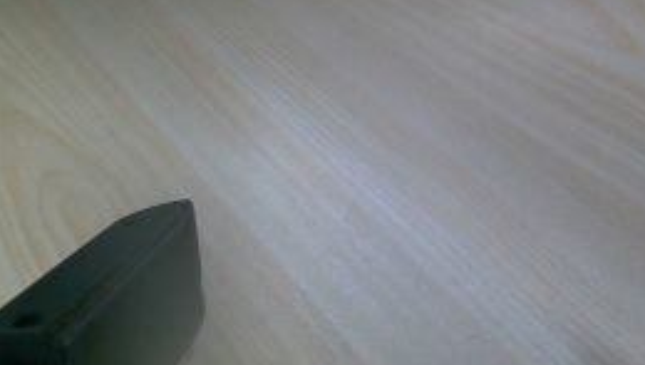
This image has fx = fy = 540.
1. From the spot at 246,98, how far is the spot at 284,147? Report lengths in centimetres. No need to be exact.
3cm
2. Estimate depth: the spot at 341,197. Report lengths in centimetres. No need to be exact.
16cm
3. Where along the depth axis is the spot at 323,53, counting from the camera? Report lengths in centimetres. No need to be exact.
19cm
